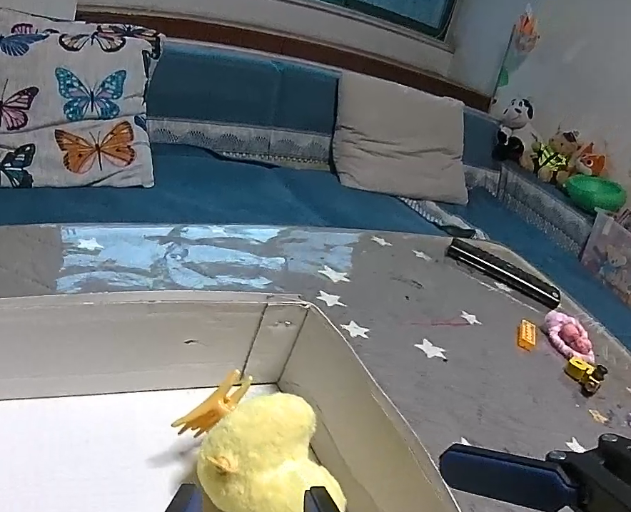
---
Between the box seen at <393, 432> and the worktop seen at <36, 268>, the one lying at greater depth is the worktop.
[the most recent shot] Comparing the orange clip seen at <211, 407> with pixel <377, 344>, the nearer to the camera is the orange clip seen at <211, 407>.
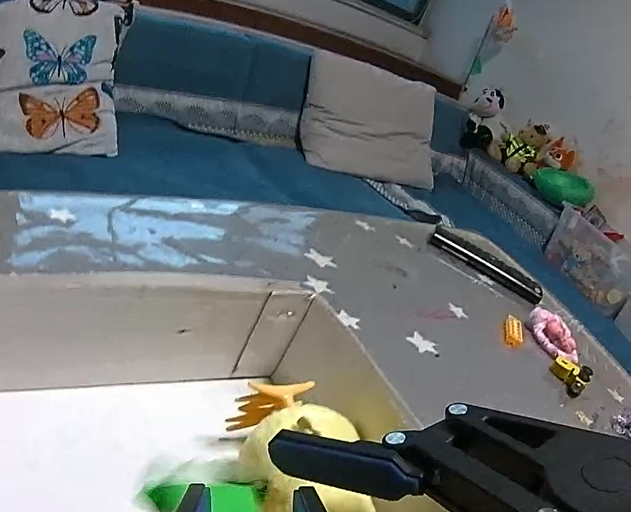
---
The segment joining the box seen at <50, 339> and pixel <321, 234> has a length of 0.3 meters.
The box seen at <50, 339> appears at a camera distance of 0.2 meters.
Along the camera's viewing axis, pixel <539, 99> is 2.3 meters out.
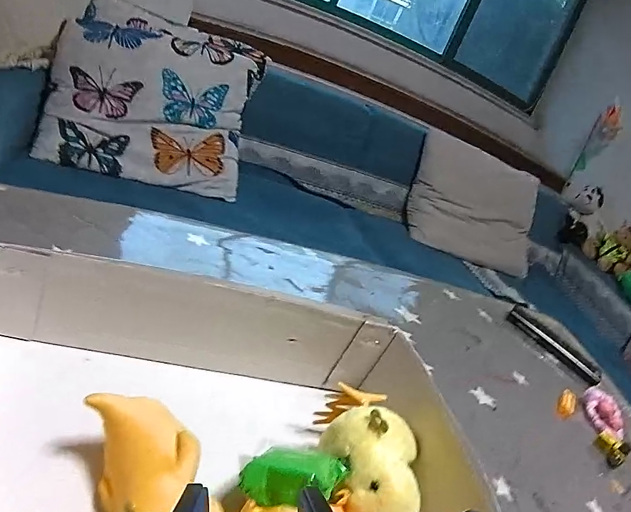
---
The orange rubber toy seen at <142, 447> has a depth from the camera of 0.2 meters.
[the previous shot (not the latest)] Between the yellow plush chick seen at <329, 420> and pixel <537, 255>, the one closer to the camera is the yellow plush chick seen at <329, 420>.
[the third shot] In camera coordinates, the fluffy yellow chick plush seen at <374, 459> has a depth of 0.3 meters.
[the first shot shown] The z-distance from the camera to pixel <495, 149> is 2.4 meters.
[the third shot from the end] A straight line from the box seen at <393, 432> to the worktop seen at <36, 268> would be 0.3 meters long.
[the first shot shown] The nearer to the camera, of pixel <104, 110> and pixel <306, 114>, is pixel <104, 110>.
